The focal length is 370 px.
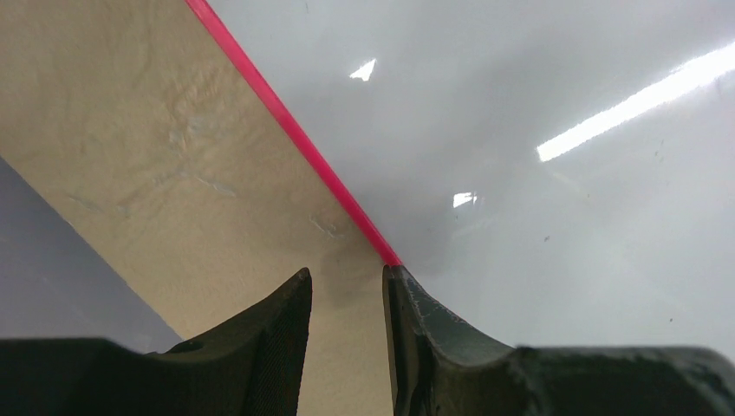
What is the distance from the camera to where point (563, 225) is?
14.1 cm

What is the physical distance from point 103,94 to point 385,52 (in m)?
0.107

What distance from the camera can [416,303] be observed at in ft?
0.350

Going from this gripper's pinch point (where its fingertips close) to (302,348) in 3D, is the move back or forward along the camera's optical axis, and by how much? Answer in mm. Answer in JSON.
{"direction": "back", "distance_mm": 24}

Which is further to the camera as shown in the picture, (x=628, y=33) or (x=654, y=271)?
(x=654, y=271)

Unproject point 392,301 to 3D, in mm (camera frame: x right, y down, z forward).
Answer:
(7, 33, 138)

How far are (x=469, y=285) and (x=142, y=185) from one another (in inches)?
5.65

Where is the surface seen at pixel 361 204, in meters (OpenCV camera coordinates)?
(-0.005, -0.002, 0.147)

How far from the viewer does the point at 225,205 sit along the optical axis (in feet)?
0.505

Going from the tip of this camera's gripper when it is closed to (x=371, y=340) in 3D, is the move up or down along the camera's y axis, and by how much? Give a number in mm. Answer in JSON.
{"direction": "down", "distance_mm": 37}

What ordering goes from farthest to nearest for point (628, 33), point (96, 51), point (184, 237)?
point (184, 237) → point (96, 51) → point (628, 33)

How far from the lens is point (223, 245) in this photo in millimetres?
163

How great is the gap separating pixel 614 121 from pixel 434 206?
0.067m

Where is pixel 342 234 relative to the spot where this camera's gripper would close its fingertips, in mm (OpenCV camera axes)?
(-5, -15, 5)

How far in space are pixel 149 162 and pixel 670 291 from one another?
217mm

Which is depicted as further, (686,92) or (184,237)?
(184,237)

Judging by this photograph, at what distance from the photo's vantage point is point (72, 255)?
0.574ft

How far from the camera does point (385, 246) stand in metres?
0.154

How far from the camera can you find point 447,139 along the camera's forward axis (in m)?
0.132

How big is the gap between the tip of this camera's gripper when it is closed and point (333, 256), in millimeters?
15

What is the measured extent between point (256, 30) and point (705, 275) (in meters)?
0.191

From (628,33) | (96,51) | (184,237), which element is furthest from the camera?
(184,237)

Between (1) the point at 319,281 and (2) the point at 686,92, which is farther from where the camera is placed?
(1) the point at 319,281

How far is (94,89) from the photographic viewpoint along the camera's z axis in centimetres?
13.8

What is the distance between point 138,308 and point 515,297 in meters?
0.181

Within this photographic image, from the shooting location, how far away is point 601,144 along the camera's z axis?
0.126 metres

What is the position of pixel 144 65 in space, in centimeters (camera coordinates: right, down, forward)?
(-8.2, -5.2, 13.2)
